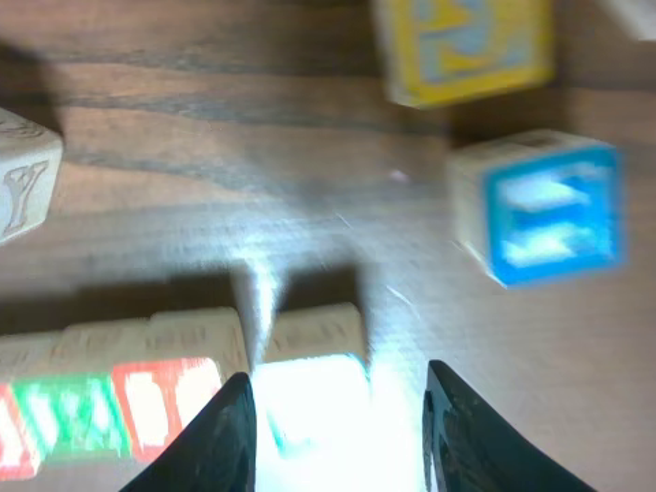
[INFO] nearest pick (the spot at pixel (x=212, y=75), the spot at pixel (x=421, y=26)): The spot at pixel (x=421, y=26)
[INFO] the spot at pixel (x=41, y=207) camera depth: 0.134 meters
[INFO] distance camera to the spot at pixel (x=472, y=127): 0.128 meters
[INFO] the spot at pixel (x=397, y=375) vs the spot at pixel (x=321, y=52) closest: The spot at pixel (x=321, y=52)
[INFO] depth at the spot at pixel (x=14, y=152): 0.111 meters
